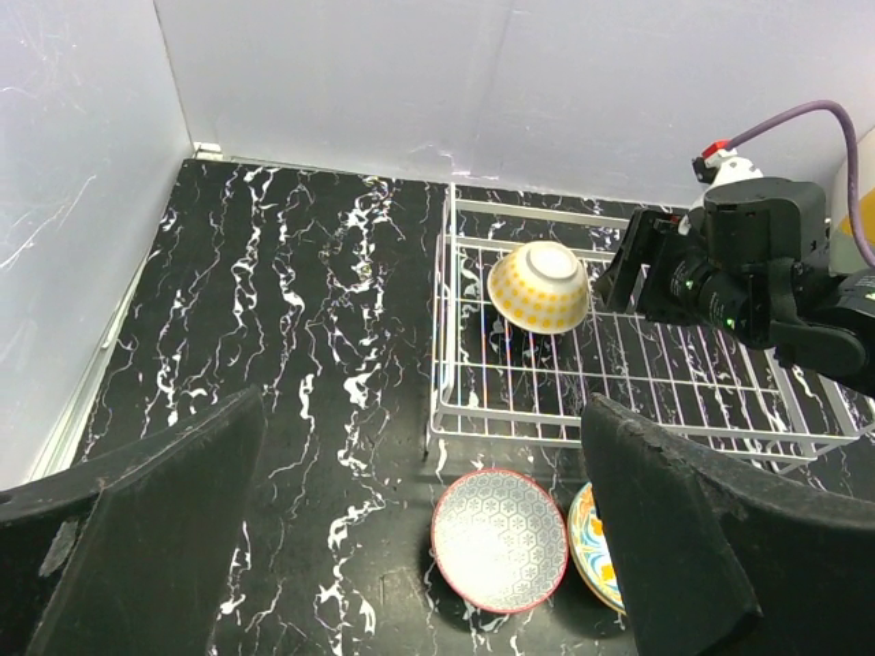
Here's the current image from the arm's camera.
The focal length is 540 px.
Operator: the yellow bowl at (539, 283) how wide
Robot: 108 mm.
Operator: Say the depth of the yellow bowl at (539, 283).
Robot: 570 mm.
